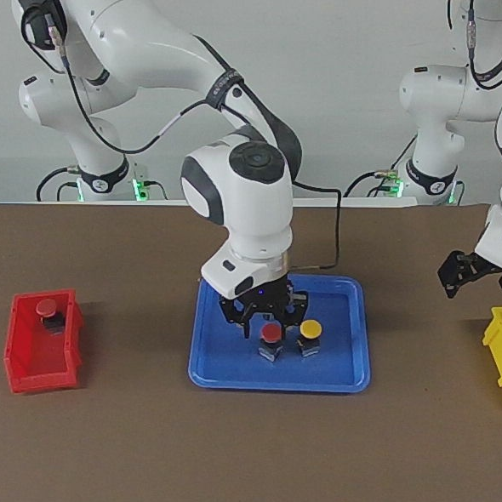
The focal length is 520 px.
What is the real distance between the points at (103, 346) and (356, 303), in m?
0.51
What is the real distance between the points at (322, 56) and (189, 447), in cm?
126.8
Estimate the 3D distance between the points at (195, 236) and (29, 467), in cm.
57.2
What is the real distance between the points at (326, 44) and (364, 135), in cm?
37.4
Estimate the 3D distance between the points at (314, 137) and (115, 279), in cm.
103.9
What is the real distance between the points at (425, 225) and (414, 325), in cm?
28.4
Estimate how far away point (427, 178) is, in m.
1.30
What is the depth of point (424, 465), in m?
0.89
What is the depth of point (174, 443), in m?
0.90
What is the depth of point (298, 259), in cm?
114.8
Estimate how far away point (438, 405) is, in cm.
95.0
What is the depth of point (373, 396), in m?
0.96
